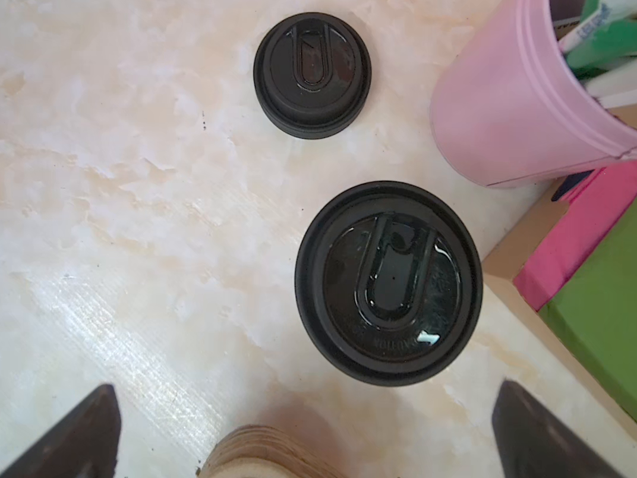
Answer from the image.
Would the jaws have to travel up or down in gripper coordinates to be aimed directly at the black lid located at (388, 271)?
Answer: It's down.
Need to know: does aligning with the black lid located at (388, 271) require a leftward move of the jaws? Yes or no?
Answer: no
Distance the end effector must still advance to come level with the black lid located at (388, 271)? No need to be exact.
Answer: Close to 8 cm.
